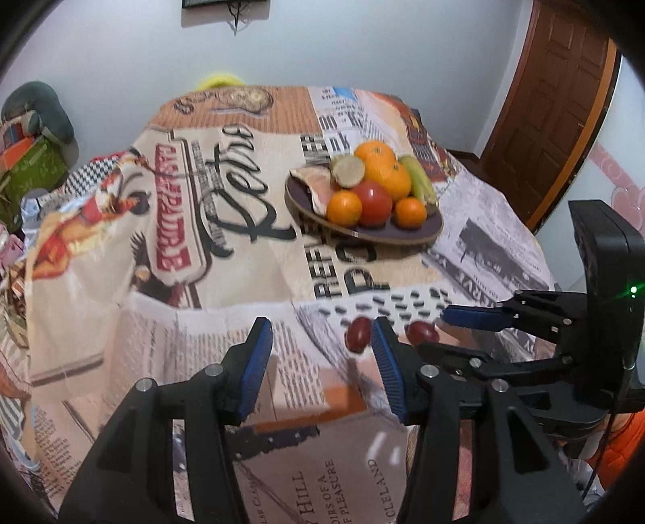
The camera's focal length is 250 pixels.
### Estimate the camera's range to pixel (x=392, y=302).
209 mm

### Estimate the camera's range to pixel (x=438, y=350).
138 mm

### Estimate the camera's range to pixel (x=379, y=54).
997 mm

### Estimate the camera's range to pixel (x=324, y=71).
1029 mm

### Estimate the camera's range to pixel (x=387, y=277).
225 mm

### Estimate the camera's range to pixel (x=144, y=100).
783 mm

